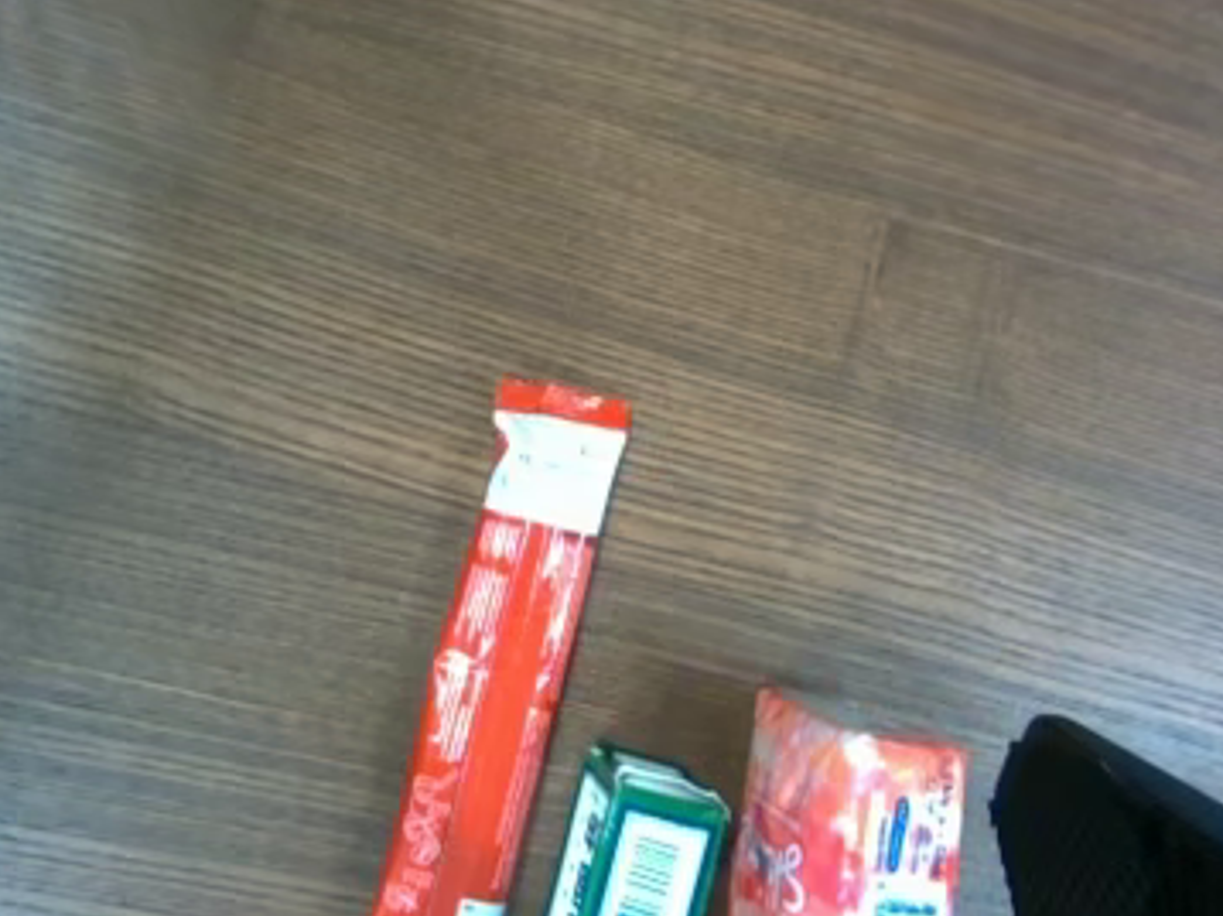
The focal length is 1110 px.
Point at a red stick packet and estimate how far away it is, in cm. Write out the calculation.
Position in the image: (565, 425)
Edge pixels: (432, 687), (551, 717)
Span in the image = √((551 - 432)² + (717 - 687)²) = 123 px
Real span ≈ 2.8 cm
Depth = focal length × real span / span in the image = 1110 × 2.8 / 123 = 25.3 cm
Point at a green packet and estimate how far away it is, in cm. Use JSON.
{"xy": [647, 825], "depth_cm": 22.4}
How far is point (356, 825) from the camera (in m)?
0.249
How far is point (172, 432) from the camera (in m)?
0.251
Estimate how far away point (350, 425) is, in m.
0.256
